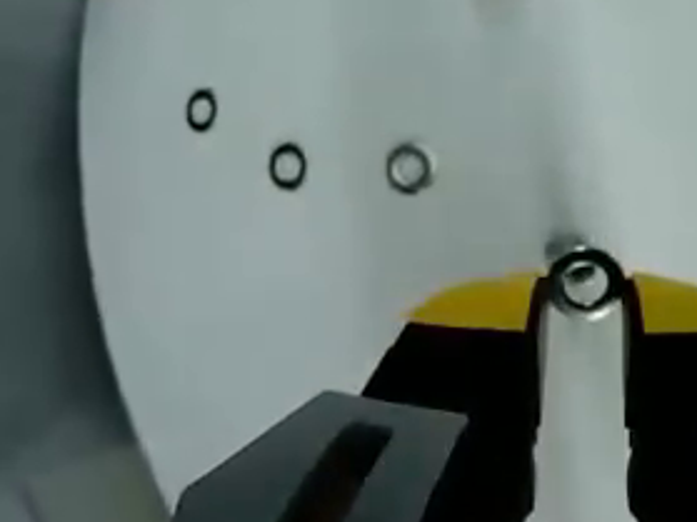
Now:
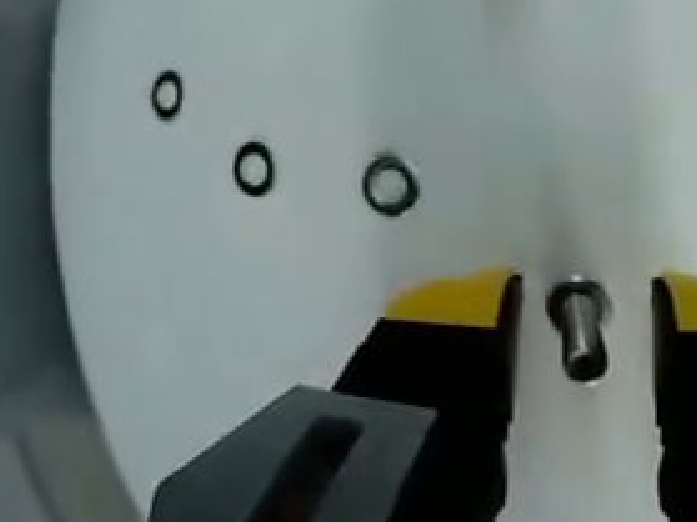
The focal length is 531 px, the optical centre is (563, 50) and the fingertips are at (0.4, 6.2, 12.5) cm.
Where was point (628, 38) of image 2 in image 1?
[599, 40]
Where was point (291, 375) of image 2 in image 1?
[321, 379]
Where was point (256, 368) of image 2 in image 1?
[294, 355]
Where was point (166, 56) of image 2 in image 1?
[198, 75]
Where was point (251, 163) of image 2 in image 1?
[285, 161]
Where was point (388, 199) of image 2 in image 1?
[408, 180]
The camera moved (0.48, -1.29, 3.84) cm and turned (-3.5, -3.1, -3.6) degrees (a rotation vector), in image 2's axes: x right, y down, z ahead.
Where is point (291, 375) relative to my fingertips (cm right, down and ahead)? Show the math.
In image 1: (321, 379)
Lens distortion: too large to triangulate
Estimated depth ~ 14.1 cm
Right of the camera ~ -9.5 cm
Down from the camera ~ 11.4 cm
Offset = (right, down, depth) - fingertips = (-9.5, 11.4, 14.1) - (0.4, 6.2, 12.5) = (-9.9, 5.2, 1.6) cm
Is that point where the fingertips would close? no
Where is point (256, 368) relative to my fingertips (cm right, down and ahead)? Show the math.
In image 1: (294, 355)
Lens distortion: too large to triangulate
Estimated depth ~ 14.1 cm
Right of the camera ~ -11.0 cm
Down from the camera ~ 11.4 cm
Offset = (right, down, depth) - fingertips = (-11.0, 11.4, 14.1) - (0.4, 6.2, 12.5) = (-11.4, 5.2, 1.6) cm
Is that point where the fingertips would close? no
